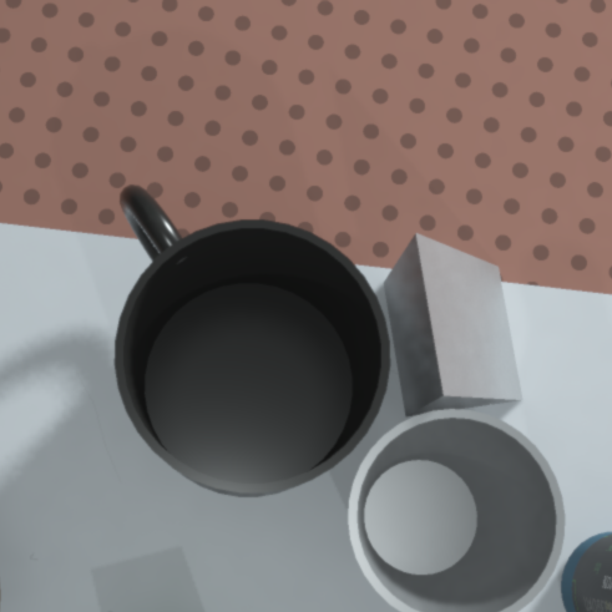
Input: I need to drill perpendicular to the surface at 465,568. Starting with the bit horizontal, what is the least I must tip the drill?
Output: roughly 9 deg
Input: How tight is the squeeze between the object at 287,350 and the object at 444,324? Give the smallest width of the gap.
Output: roughly 1.7 cm
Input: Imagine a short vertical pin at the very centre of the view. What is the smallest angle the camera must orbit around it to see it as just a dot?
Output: roughly 11 deg
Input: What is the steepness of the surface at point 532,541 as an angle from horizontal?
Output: roughly 81 deg
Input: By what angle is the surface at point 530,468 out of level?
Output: roughly 81 deg
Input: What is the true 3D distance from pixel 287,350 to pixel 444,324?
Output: roughly 8.6 cm
